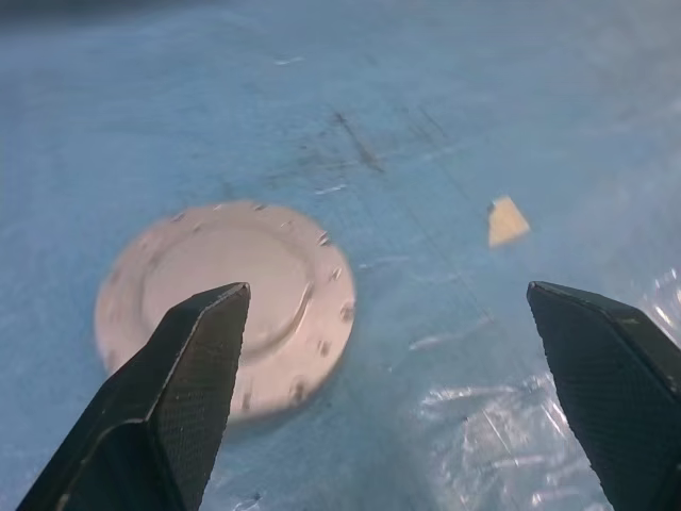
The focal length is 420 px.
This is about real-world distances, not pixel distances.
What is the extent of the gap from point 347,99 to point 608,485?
0.26m

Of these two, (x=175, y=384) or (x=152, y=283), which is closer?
(x=175, y=384)

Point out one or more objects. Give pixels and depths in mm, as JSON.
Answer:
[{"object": "lid", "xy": [229, 256], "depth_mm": 168}]

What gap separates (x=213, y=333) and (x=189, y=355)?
0.037ft

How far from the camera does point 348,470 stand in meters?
0.17

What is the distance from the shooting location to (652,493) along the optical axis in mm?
63

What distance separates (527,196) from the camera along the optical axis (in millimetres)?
250

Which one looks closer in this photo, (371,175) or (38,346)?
(38,346)

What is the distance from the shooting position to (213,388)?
0.261 feet

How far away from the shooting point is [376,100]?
0.29m

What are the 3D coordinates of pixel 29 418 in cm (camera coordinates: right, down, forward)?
(-13.3, 6.7, 17.2)

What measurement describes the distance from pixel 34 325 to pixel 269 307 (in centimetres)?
12.2

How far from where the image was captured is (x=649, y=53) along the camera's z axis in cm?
33.1

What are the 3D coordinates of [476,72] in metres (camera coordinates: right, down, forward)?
(0.101, -0.142, 0.306)

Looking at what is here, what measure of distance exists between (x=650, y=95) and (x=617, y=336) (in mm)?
327

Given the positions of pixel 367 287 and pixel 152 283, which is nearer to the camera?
pixel 152 283

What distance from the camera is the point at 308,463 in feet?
0.55

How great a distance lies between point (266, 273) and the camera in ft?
0.55
